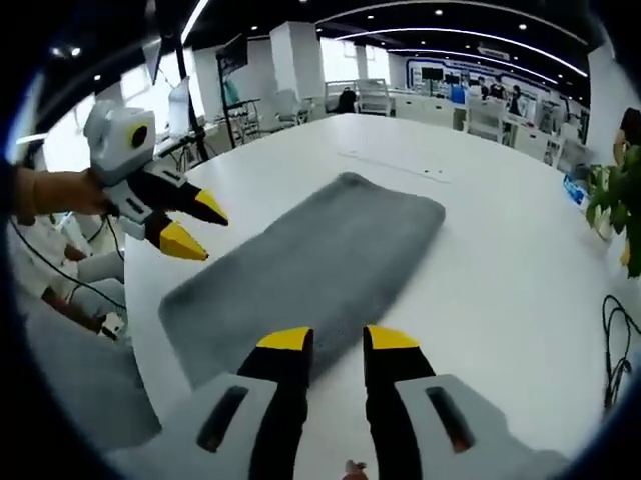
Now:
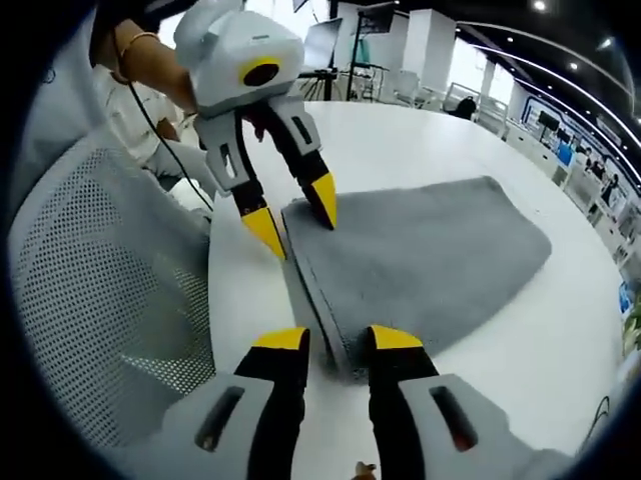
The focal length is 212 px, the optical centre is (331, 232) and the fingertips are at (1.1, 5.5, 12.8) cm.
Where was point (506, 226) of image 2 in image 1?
[383, 210]
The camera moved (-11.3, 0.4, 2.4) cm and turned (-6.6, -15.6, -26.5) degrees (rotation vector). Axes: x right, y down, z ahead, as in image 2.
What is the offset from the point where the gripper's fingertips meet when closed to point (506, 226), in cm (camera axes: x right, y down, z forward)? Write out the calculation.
Same point in image 1: (383, 210)
Lens distortion: too large to triangulate
Depth ≈ 22.4 cm
Right of the camera ≈ 24.8 cm
Down from the camera ≈ -0.9 cm
Offset = (right, down, depth) - fingertips = (24.8, -0.9, 22.4) - (1.1, 5.5, 12.8) = (23.7, -6.4, 9.6) cm
If I closed now, would that point be between the fingertips? no
